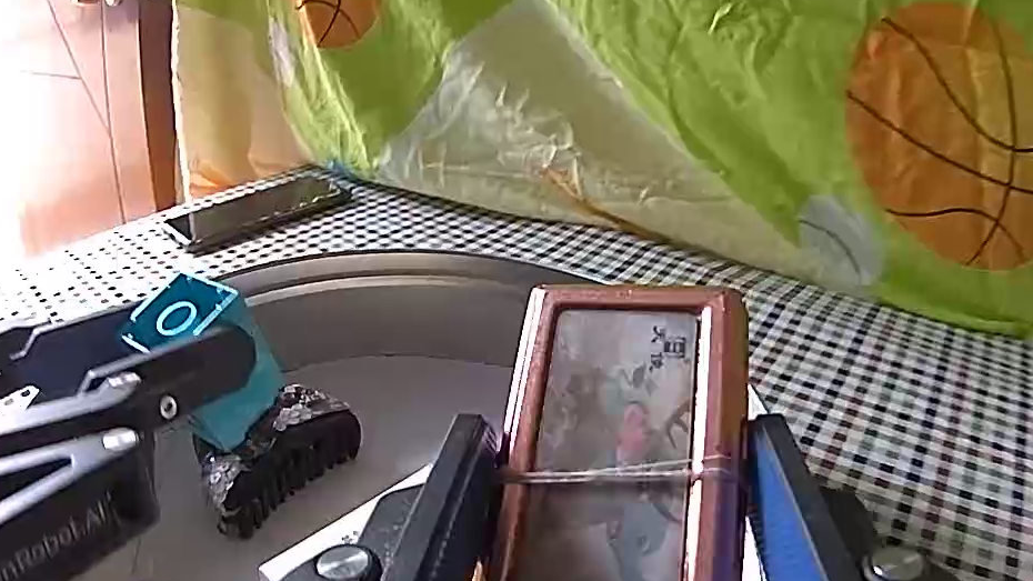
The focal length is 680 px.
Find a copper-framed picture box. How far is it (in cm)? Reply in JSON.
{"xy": [615, 556], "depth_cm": 9.9}
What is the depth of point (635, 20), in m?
0.435
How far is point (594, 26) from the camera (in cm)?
45.5
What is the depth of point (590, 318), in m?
0.128
